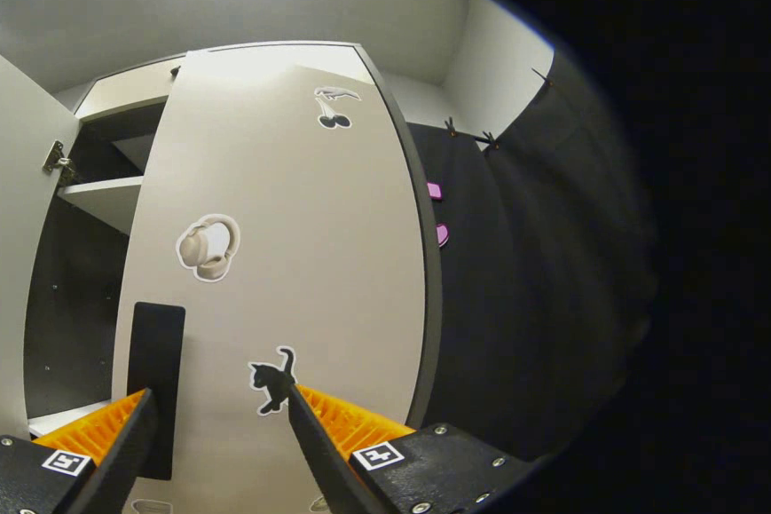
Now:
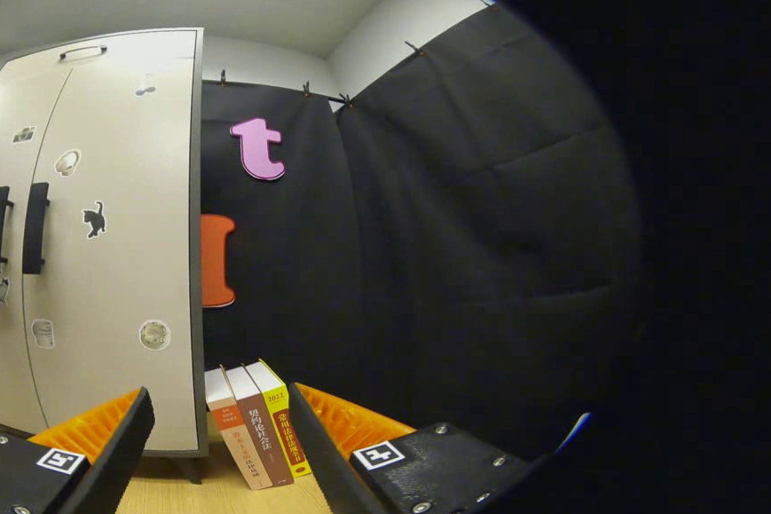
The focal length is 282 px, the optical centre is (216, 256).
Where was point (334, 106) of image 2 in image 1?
[480, 147]
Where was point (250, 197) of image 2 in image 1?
hidden
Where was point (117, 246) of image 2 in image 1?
hidden
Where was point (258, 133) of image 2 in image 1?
hidden
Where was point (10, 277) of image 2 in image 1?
hidden
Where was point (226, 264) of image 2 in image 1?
hidden
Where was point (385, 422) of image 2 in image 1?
on the gripper
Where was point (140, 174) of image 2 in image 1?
[354, 297]
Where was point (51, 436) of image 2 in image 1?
on the gripper
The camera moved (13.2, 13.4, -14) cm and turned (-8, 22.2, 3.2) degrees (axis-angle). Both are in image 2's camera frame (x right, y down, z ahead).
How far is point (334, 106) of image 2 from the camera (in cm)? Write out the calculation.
Match in image 1: (480, 147)
Lens distortion: too large to triangulate
Depth ≈ 97.0 cm
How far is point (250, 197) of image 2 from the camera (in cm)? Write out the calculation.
Match in image 1: hidden, so can't triangulate
Depth ≈ 84.2 cm
